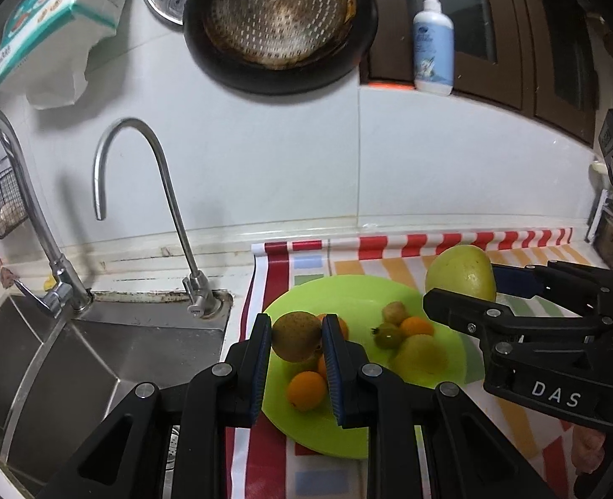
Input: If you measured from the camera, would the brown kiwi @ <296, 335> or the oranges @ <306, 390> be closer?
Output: the brown kiwi
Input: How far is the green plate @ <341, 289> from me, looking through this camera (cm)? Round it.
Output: 31 cm
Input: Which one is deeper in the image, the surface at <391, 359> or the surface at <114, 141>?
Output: the surface at <114, 141>
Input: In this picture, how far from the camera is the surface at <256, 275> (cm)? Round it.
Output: 37 cm
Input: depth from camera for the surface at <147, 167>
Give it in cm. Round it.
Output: 31 cm
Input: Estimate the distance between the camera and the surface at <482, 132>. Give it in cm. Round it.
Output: 30 cm
